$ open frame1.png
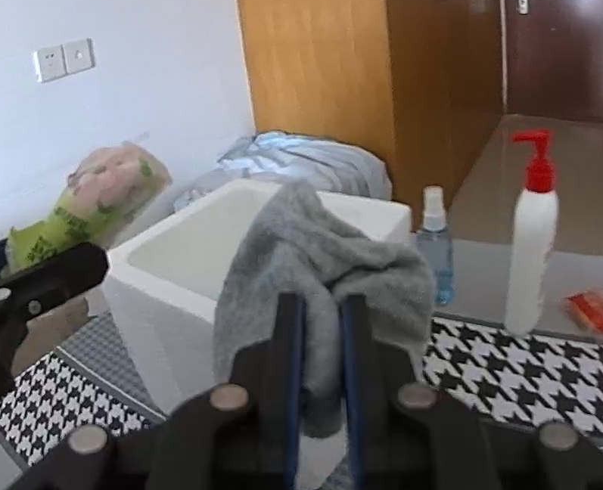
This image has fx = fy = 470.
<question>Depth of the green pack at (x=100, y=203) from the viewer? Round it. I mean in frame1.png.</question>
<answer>Roughly 17 cm from the viewpoint.</answer>
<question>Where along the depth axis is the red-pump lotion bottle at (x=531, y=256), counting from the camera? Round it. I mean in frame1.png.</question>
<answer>The depth is 37 cm.</answer>
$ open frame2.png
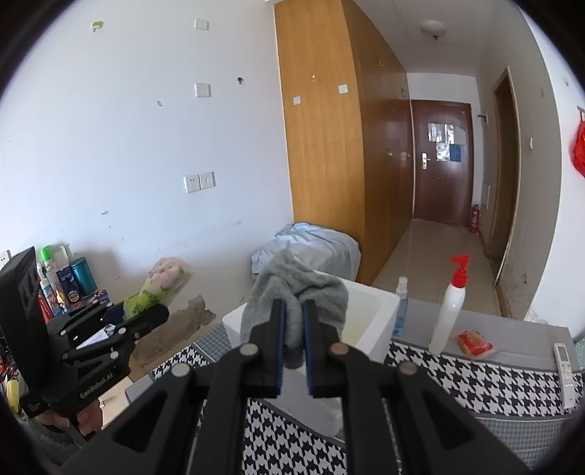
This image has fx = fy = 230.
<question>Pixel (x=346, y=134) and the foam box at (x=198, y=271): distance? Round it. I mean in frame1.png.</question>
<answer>About 128 cm, straight-line.</answer>
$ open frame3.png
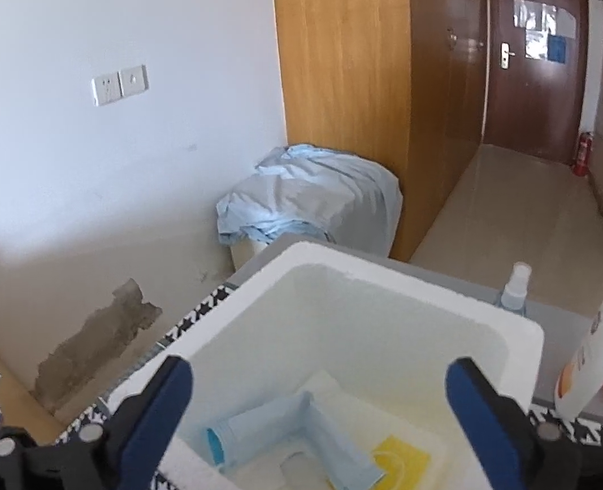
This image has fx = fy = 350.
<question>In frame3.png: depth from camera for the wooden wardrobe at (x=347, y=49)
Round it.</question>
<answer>Looks like 117 cm.</answer>
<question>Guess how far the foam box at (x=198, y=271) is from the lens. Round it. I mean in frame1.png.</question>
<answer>39 cm from the camera.</answer>
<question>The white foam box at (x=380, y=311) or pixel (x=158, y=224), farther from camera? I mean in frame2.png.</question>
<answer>That would be pixel (x=158, y=224).</answer>
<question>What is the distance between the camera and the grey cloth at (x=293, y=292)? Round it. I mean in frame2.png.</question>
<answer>Somewhere near 13 cm.</answer>
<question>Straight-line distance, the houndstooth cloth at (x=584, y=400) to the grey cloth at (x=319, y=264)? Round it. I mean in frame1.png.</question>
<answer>~33 cm</answer>
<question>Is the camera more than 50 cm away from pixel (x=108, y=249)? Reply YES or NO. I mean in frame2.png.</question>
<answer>YES</answer>
